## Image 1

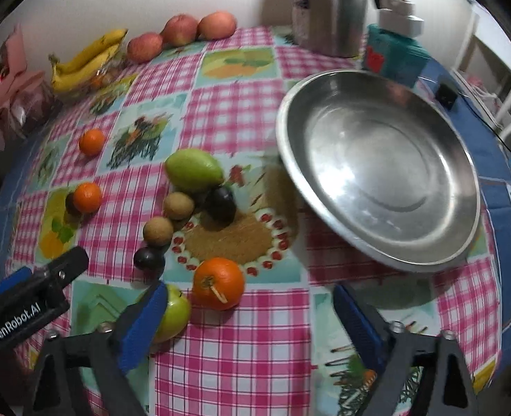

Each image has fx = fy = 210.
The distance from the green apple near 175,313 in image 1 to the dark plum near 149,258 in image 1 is 0.050 meters.
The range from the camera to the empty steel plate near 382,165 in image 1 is 0.184 meters.
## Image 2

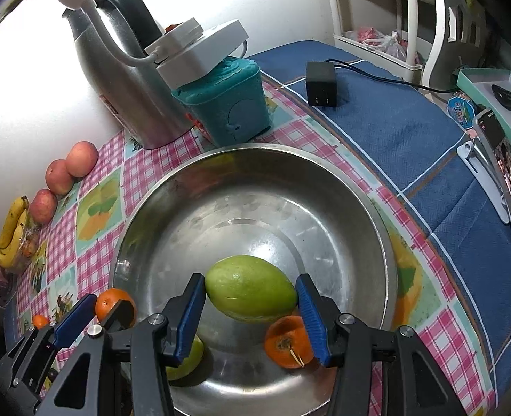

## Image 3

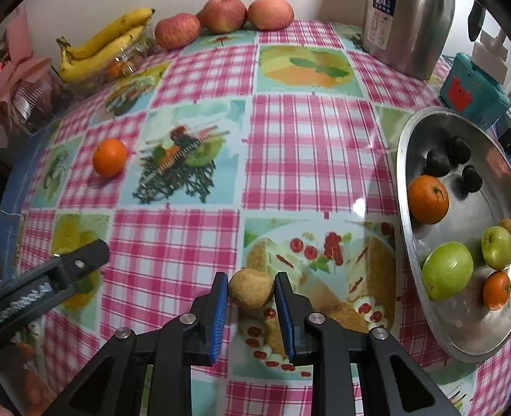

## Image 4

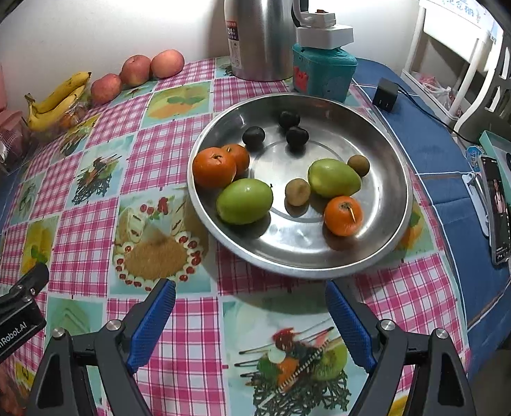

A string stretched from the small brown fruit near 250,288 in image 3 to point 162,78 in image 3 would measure 0.287 meters.
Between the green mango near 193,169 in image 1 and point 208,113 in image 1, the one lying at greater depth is point 208,113 in image 1.
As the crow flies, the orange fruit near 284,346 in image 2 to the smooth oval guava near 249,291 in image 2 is 0.047 meters.
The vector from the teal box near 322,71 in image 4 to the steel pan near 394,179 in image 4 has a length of 0.169 meters.
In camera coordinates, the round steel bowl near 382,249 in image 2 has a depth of 0.120 meters.
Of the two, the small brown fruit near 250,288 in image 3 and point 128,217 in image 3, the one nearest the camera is the small brown fruit near 250,288 in image 3.
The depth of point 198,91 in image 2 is 0.166 meters.
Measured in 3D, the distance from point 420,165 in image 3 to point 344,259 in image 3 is 0.115 meters.
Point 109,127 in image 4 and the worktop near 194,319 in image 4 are 0.356 meters apart.
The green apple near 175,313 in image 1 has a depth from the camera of 0.120 meters.
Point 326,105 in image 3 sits 0.183 meters from the camera.
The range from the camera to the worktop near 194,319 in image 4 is 0.160 meters.
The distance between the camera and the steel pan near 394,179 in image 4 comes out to 0.200 meters.
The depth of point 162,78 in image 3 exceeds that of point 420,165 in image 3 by 0.089 meters.
